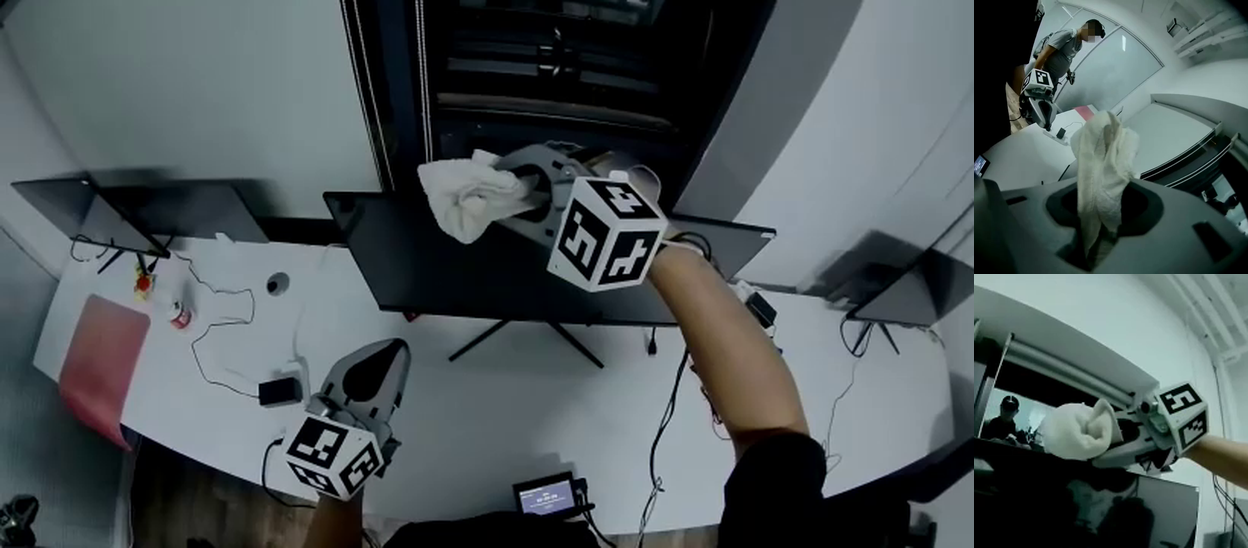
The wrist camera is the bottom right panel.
The cloth near <1085, 431>: more than 320 millimetres from the lens or not? Answer: no
Say how far pixel <1004, 311> is from pixel <1081, 348>. I need it in mm. Tell me briefly. Answer: About 333 millimetres apart.
depth of the monitor near <1048, 515>
I need it in mm. Tell me briefly. Answer: Approximately 208 millimetres.
Pixel <1053, 443> closer than pixel <1127, 450>? Answer: yes
Which of pixel <1215, 450> or pixel <1081, 348> is the shorter distance from the camera? Tell me briefly. Answer: Looks like pixel <1215, 450>.
Could you work out the distance between pixel <1053, 443> and the cloth near <1085, 431> (mm)? Tell me briefly. Answer: About 43 millimetres.
